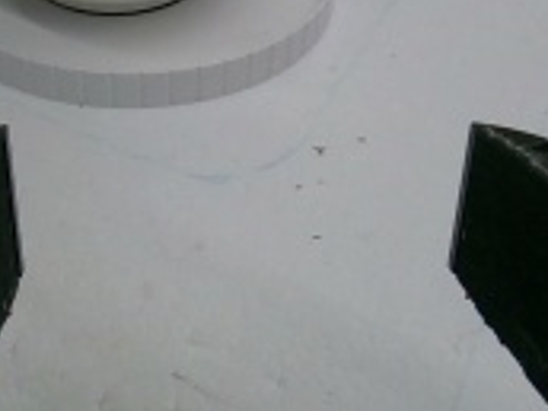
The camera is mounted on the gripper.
Seen from the camera, the surface at (390, 49) lies at a depth of 28 centimetres.
Seen from the camera, the surface at (256, 144) lies at a depth of 24 centimetres.
Seen from the camera, the surface at (403, 116) lies at a depth of 25 centimetres.
